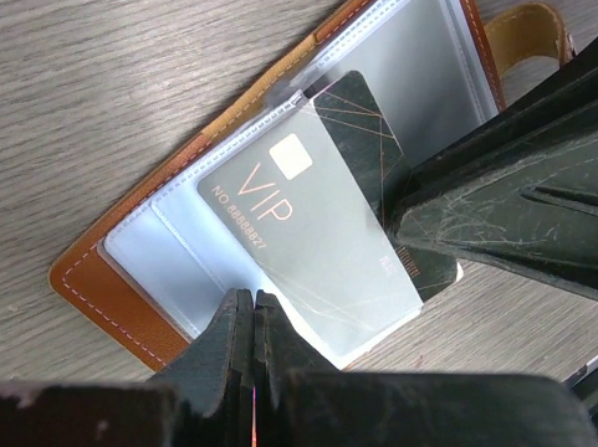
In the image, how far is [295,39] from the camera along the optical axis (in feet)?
0.471

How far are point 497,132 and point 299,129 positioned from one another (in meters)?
0.059

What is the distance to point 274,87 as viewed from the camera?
0.143 meters

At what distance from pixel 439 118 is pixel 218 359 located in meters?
0.119

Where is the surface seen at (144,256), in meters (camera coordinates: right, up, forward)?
(-0.043, -0.009, 0.132)

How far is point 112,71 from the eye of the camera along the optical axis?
11.9 centimetres

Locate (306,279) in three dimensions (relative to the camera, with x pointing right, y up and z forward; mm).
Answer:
(2, -18, 152)

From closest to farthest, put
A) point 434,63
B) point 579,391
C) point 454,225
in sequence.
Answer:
point 454,225 → point 434,63 → point 579,391

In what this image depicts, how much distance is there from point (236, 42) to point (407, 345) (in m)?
0.143

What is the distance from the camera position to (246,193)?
0.135 metres

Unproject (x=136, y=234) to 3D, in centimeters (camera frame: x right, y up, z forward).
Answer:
(-4.4, -0.3, 12.9)

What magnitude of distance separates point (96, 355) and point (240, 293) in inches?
1.82

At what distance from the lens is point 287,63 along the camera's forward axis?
0.463ft

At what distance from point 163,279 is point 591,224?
0.118 m

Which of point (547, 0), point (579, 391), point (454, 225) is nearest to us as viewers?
point (454, 225)

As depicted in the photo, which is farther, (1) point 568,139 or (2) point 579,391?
(2) point 579,391

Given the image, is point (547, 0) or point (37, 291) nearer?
point (37, 291)

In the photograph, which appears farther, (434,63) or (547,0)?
(547,0)

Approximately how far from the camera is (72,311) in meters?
0.130

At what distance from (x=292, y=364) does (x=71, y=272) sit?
0.234 ft

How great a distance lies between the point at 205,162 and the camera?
0.430ft

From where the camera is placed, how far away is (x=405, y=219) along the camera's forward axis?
0.142 meters

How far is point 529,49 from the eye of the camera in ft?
0.592
